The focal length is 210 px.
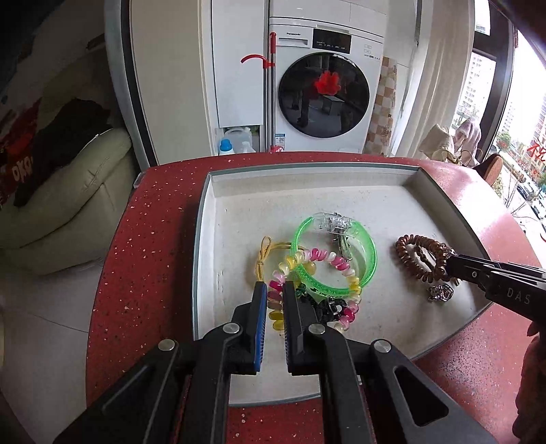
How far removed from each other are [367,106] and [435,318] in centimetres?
117.8

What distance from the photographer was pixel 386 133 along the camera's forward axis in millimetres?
1088

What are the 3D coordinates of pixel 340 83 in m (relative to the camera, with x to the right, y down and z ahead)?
(0.331, -0.762, 0.834)

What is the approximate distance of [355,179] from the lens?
245mm

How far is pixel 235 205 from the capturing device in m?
0.225

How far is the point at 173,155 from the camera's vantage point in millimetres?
774

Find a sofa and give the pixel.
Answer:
(68, 191)

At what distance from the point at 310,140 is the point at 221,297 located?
1.118 m

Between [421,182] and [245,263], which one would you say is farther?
[421,182]

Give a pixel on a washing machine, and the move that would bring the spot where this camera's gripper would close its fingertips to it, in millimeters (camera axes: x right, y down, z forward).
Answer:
[320,89], offset (229, -760, 730)

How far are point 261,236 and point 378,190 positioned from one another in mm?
169

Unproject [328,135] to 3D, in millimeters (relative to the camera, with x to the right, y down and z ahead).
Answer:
(298, -555, 1070)

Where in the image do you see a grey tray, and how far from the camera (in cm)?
[204,218], 17.6 cm

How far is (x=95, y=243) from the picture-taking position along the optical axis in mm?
585

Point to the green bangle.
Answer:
[367, 246]

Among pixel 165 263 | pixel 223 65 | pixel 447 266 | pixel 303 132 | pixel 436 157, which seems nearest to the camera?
pixel 447 266

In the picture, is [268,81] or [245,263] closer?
[245,263]

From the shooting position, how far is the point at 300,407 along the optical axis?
4.17 inches

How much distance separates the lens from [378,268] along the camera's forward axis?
0.175 m

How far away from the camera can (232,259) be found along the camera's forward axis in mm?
182

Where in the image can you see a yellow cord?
[264,252]

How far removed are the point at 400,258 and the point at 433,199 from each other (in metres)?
0.125
